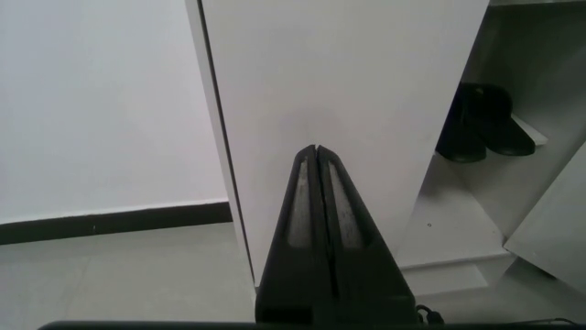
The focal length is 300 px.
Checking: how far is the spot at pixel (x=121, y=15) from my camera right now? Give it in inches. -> 16.7 in from the camera.
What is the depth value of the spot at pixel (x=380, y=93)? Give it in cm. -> It's roughly 25.8 cm from the lens.
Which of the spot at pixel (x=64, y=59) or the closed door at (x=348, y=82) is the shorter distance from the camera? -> The closed door at (x=348, y=82) is closest.
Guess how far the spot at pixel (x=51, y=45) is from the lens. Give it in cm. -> About 44.0 cm.
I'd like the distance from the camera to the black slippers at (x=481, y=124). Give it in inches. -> Looks like 17.2 in.
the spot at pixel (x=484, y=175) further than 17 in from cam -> Yes.
